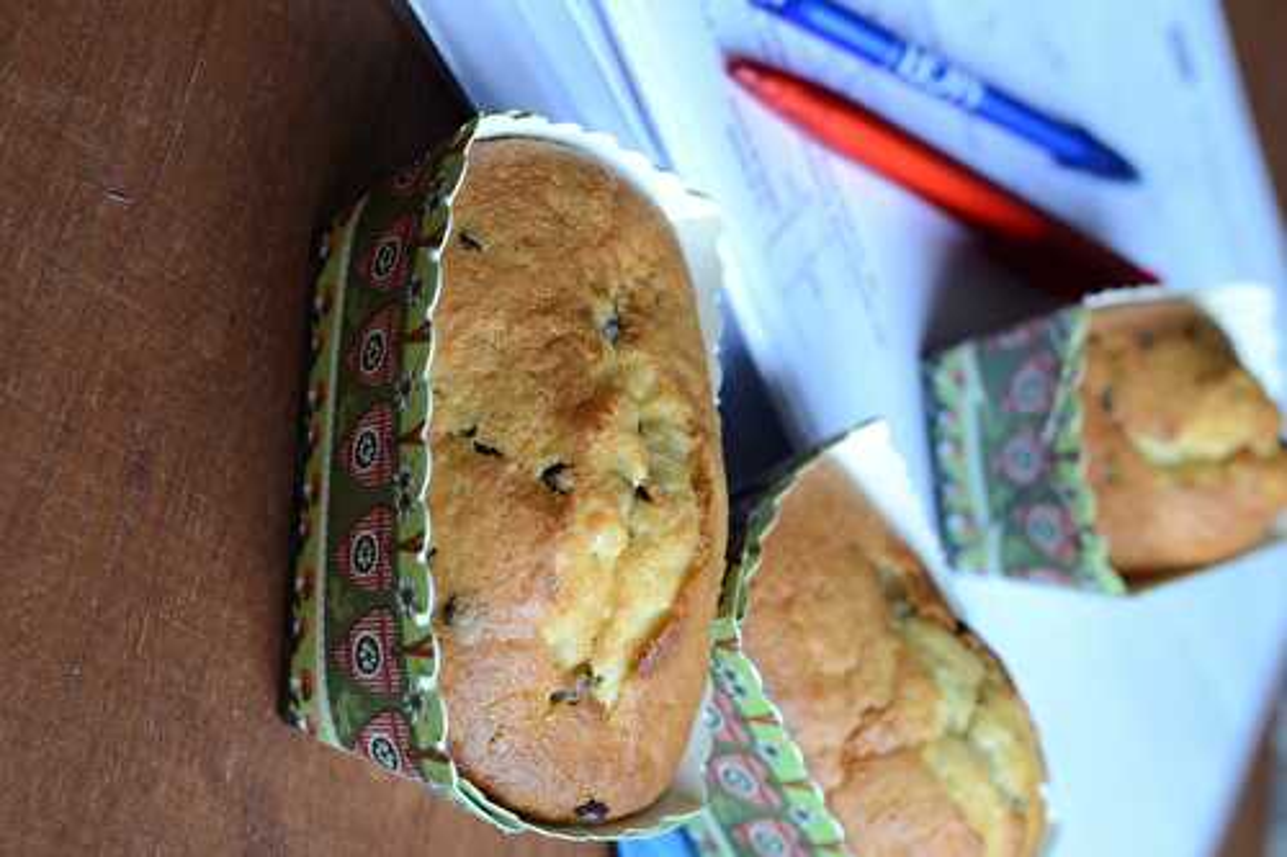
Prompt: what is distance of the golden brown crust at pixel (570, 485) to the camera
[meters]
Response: 0.278 meters

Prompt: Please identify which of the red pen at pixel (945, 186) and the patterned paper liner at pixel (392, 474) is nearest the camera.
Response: the patterned paper liner

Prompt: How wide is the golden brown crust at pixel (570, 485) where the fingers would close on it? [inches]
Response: 1.7 inches

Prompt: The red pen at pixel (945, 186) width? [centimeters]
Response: 1.0 centimeters

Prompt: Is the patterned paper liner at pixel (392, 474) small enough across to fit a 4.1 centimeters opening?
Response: nope

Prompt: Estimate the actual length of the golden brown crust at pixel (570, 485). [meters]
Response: 0.101 meters

